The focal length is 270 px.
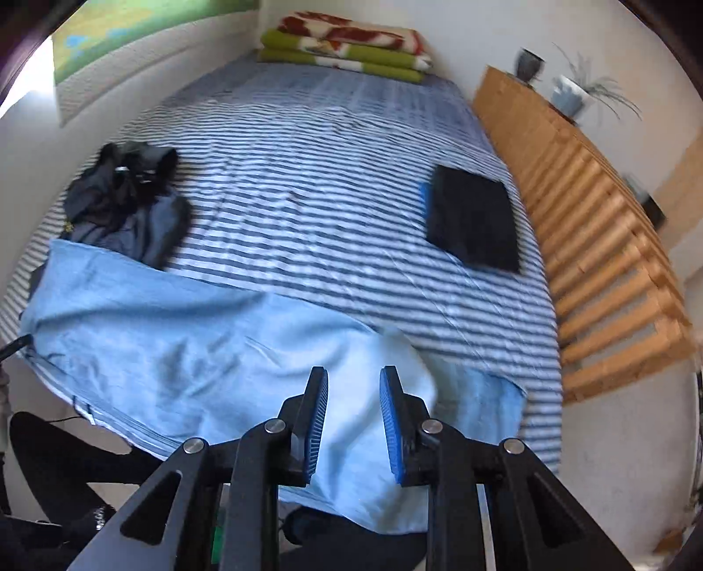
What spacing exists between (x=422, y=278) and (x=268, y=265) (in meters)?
0.24

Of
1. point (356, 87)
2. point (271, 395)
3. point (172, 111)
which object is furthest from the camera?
point (356, 87)

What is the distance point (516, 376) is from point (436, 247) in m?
0.26

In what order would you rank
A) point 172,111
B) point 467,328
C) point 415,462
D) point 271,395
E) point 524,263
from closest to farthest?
1. point 415,462
2. point 271,395
3. point 467,328
4. point 524,263
5. point 172,111

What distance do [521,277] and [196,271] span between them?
0.59 metres

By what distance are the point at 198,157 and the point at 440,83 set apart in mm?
1378

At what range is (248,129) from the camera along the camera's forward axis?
0.56 m

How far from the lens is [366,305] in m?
0.39

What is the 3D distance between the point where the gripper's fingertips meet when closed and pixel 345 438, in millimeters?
176

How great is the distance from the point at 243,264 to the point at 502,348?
0.43 metres

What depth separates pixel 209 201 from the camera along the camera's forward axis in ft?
1.43

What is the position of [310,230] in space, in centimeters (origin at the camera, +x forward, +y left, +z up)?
(43.5, 6.9, 12.1)

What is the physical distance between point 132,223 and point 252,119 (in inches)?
18.14

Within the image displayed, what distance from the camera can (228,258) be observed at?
388mm

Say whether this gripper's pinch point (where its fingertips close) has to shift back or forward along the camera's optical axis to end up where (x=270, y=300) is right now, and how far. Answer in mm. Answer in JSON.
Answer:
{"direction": "forward", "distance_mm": 224}

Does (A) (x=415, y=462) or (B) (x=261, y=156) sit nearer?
(A) (x=415, y=462)

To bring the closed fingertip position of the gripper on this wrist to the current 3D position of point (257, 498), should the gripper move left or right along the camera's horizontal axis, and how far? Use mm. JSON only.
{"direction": "left", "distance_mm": 23}

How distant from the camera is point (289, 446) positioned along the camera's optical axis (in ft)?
0.23

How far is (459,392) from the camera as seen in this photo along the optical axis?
33.8cm

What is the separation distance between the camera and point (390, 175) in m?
0.54

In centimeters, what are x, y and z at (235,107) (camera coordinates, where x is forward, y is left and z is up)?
(62.8, 36.9, 61.7)

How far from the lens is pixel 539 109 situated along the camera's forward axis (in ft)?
1.63

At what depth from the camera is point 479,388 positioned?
13.58 inches

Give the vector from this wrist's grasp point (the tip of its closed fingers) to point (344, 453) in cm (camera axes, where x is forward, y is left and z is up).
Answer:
(13.2, 1.0, -12.6)

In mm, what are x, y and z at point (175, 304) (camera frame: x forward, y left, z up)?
(317, 244, -1)

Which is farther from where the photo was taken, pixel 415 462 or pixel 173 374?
pixel 173 374

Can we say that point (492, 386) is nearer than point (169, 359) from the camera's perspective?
No
